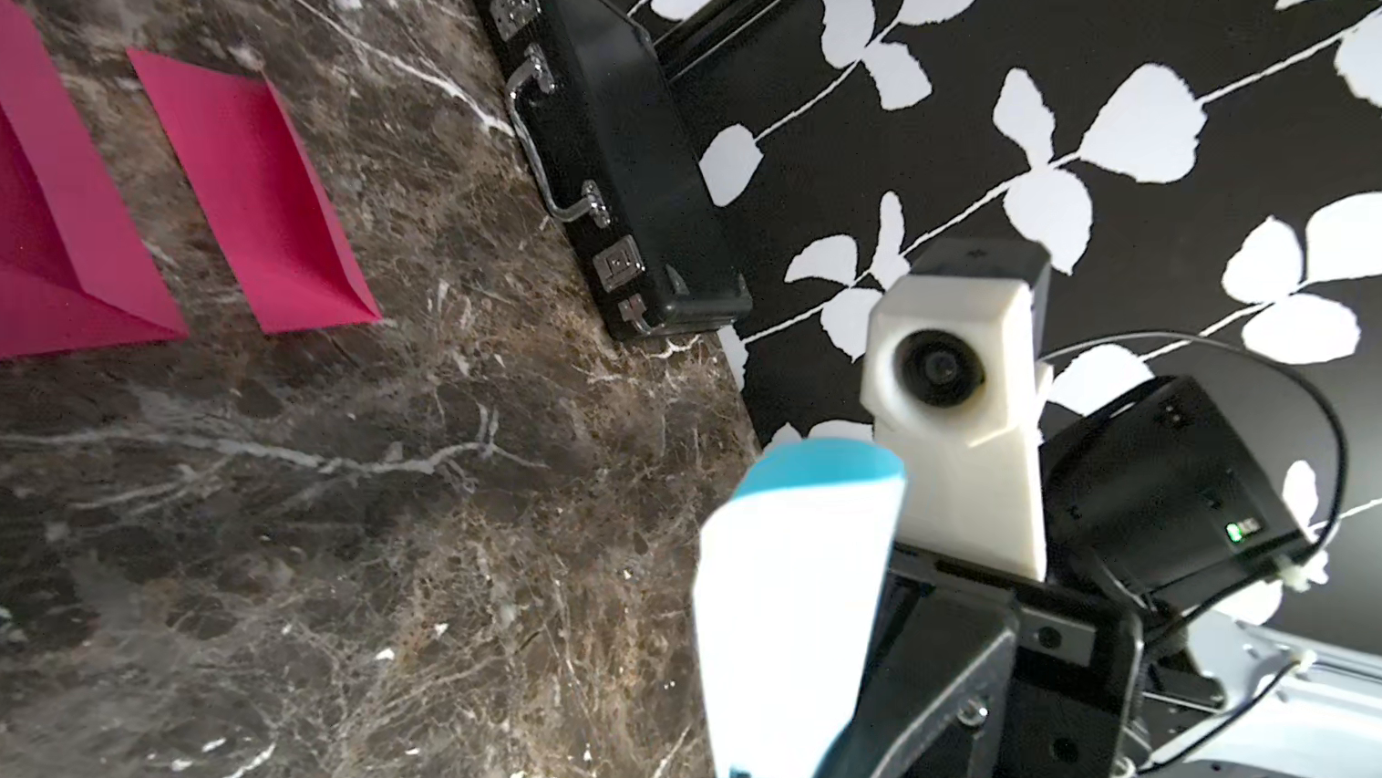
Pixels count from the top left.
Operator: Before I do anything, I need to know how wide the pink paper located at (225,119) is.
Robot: 2.1 in
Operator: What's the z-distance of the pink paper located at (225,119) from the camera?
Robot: 10.8 in
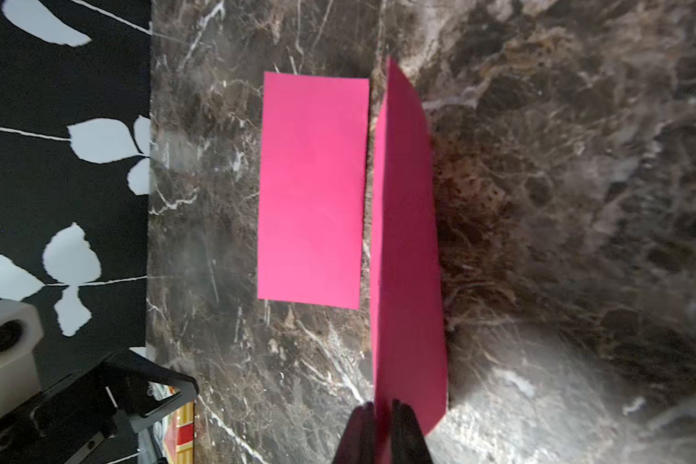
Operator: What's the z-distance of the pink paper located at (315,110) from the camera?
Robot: 6.8 in
